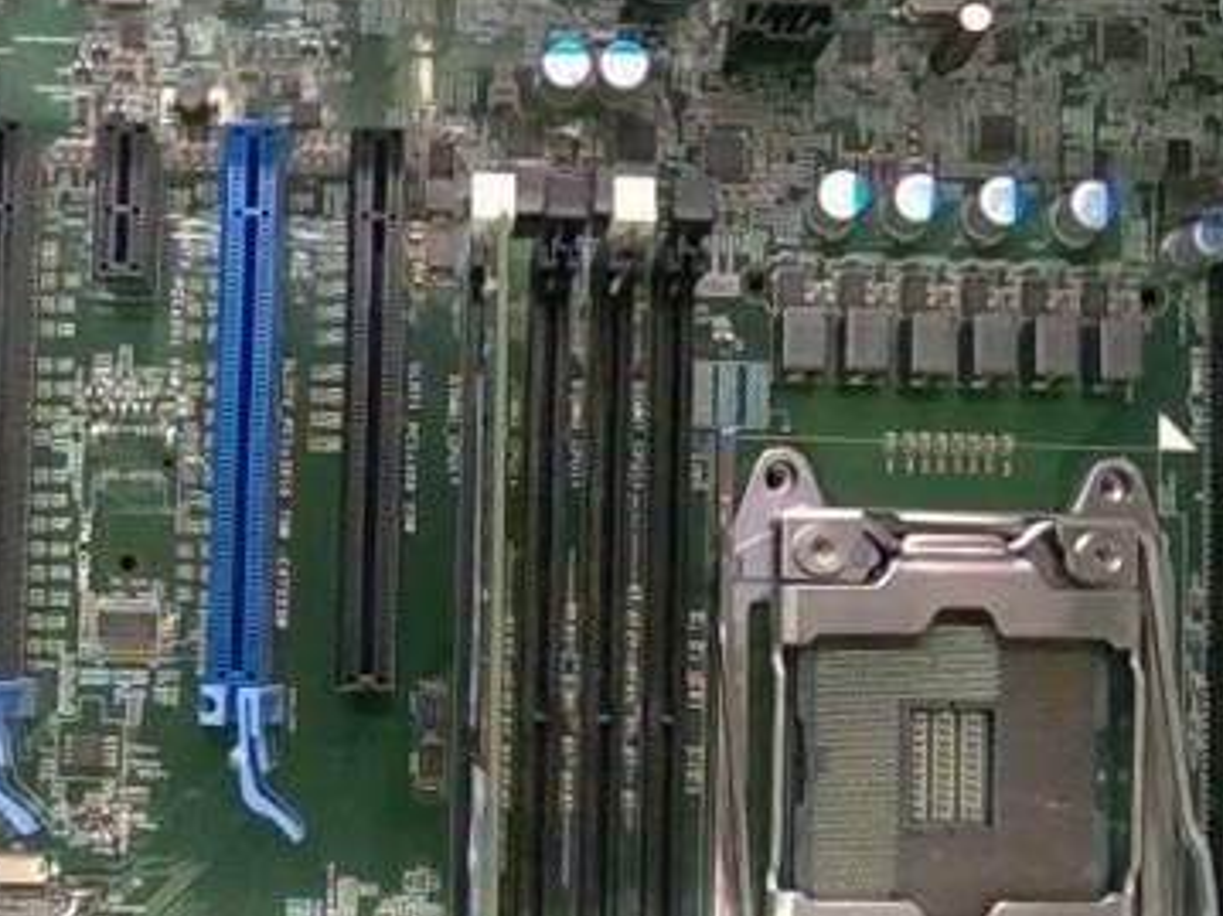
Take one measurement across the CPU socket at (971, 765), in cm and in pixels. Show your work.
Physical span ≈ 8.0 cm
Edge pixels: (712, 763), (1186, 768)
Span in the image = sqrt((1186 - 712)^2 + (768 - 763)^2) = 474 px
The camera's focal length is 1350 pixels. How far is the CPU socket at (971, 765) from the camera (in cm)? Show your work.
Distance from the camera = focal length * physical span / span in the image = 1350 * 8.0 / 474 = 22.8 cm
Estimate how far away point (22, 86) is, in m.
0.226
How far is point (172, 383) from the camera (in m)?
0.225
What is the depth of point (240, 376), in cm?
21.6
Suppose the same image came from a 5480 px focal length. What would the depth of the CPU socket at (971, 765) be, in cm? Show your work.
Distance from the camera = focal length * physical span / span in the image = 5480 * 8.0 / 474 = 92.5 cm
